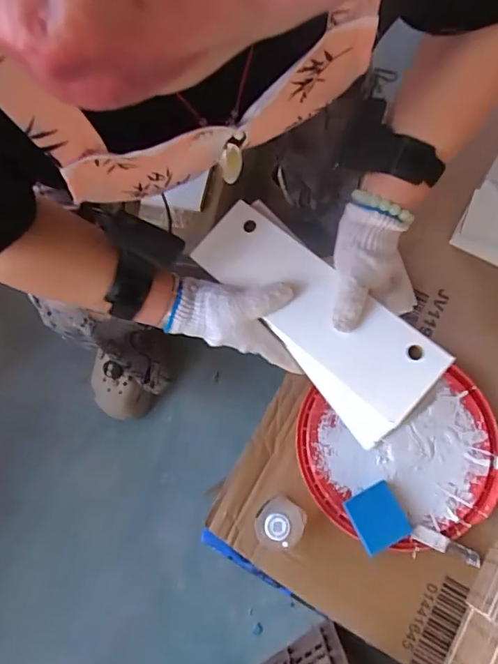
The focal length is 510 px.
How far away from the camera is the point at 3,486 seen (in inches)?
35.76

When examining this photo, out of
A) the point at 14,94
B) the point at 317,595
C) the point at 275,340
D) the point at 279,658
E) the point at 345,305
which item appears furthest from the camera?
the point at 279,658

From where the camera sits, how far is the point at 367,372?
47.3 centimetres

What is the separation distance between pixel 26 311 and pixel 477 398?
0.855 m

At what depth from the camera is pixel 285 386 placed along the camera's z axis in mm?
803

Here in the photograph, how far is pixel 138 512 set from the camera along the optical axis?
89.2cm

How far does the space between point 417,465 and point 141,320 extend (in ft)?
1.560

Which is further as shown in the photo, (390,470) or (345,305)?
(390,470)

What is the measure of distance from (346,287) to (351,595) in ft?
1.560

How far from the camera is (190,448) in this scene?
0.945 m

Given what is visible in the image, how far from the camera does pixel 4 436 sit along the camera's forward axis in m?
0.944

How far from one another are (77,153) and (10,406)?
2.598ft

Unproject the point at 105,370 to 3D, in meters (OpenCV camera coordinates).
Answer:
(-0.257, 0.068, 0.907)

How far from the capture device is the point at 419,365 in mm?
458

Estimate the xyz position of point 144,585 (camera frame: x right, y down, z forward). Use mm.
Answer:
(-177, 429, 858)

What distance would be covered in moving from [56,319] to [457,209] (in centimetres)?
65.4

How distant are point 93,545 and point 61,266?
58.2 centimetres

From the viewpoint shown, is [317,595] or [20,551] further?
[20,551]

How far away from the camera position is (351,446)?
75.0 centimetres

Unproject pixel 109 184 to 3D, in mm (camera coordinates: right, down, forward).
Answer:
(-97, -102, 351)

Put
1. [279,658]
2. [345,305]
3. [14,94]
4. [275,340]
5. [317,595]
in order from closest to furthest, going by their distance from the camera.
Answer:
1. [14,94]
2. [345,305]
3. [275,340]
4. [317,595]
5. [279,658]

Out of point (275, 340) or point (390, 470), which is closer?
point (275, 340)

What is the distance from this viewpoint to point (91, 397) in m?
0.962
